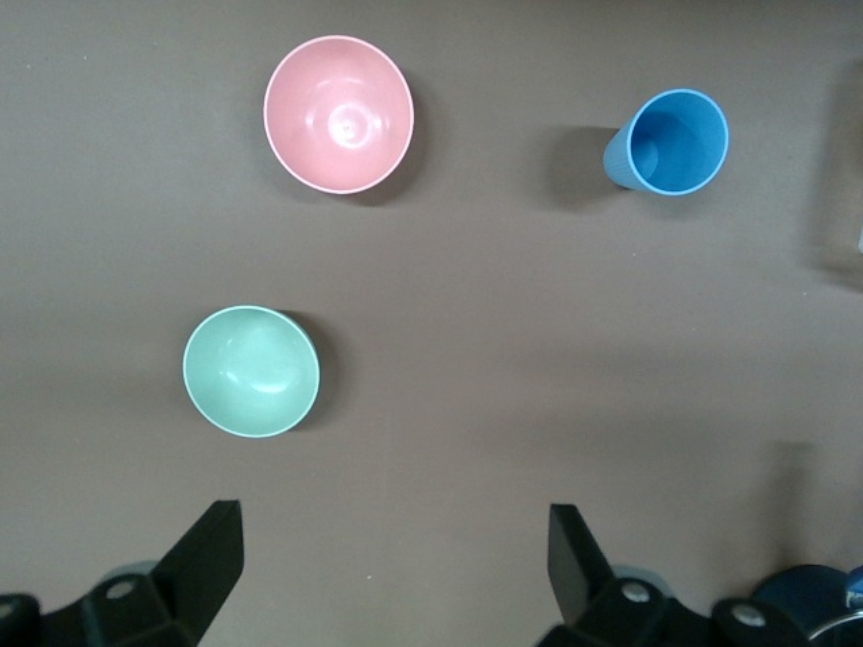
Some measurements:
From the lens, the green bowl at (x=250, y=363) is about five hundred sixty-three millimetres away.
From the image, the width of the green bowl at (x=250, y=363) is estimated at one hundred thirty-four millimetres.
